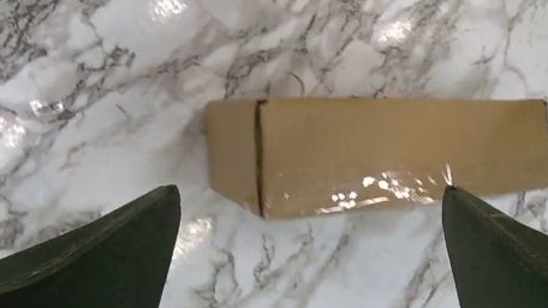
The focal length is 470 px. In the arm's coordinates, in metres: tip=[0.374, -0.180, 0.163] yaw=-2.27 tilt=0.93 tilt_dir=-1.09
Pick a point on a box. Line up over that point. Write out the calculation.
Box: pixel (286, 157)
Going straight down, the gripper lands at: (251, 177)
Gap right in the picture ≈ 0.014 m
Gap up in the picture ≈ 0.009 m
Picture right, in the arm's axes = (cos(yaw), sin(yaw)) = (cos(-2.27), sin(-2.27)) = (-0.644, -0.765)
Picture up, in the arm's axes = (-sin(yaw), cos(yaw)) = (0.765, -0.644)
Move = gap right · picture right + gap up · picture up = 0.014 · (-0.644, -0.765) + 0.009 · (0.765, -0.644) = (-0.002, -0.017) m
Goal = tip + move = (0.374, -0.180) + (-0.002, -0.017) = (0.372, -0.197) m
Distance to move = √((-0.002)² + (-0.017)²) = 0.017 m
Lined up before moving (within 0.02 m)? 0.017 < 0.02, so yes
